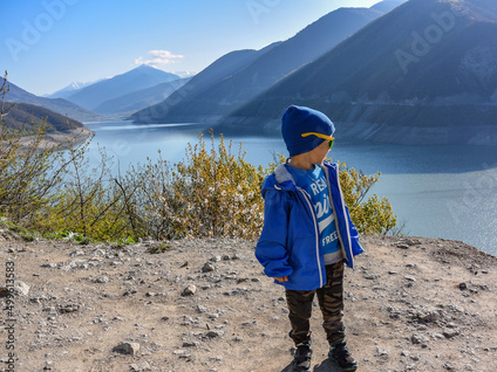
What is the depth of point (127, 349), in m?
2.875
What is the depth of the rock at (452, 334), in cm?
336.6
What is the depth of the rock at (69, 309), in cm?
347.3
